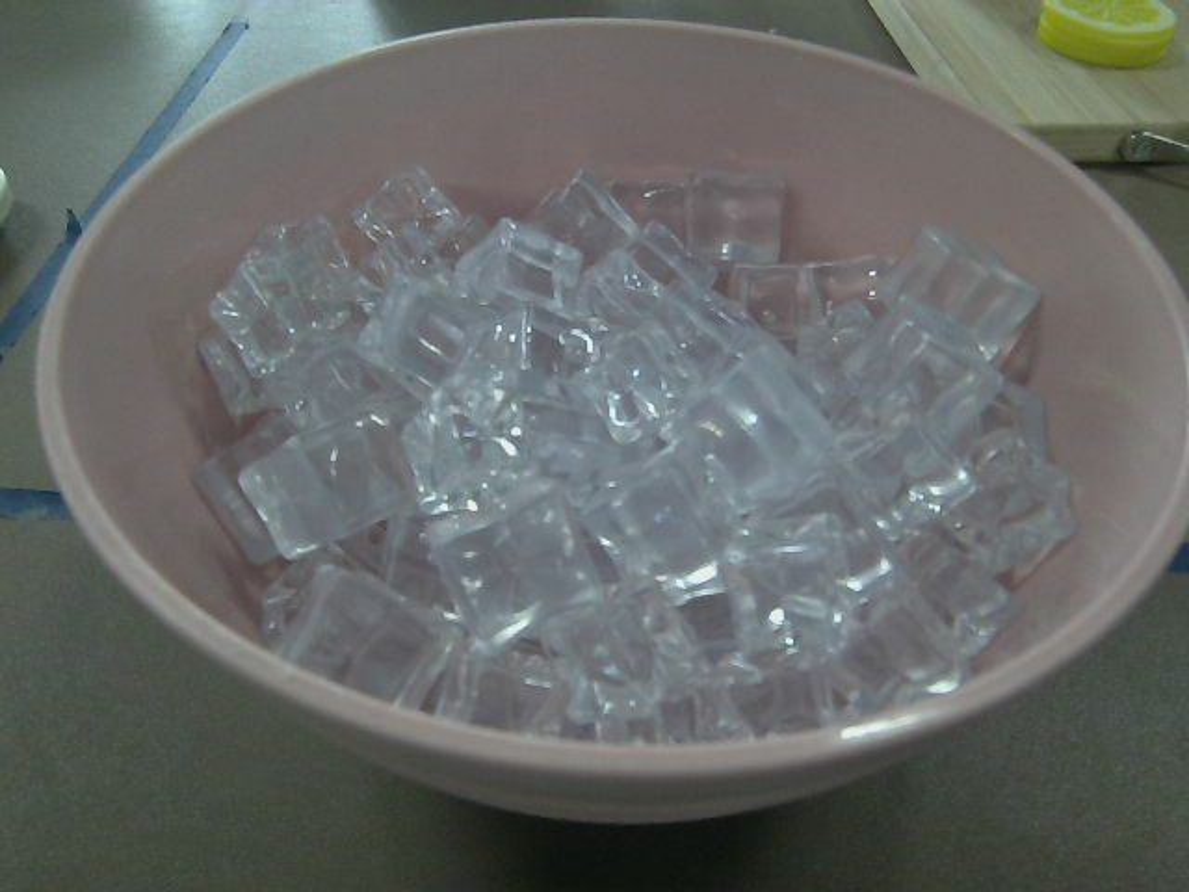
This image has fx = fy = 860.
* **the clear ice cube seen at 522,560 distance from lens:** 0.151 m
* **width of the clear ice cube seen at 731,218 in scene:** 0.026 m
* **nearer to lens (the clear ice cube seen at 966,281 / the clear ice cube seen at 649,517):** the clear ice cube seen at 649,517
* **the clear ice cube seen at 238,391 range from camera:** 0.182 m
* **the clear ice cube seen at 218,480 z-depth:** 0.169 m
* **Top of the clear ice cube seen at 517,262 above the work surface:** 0.075 m
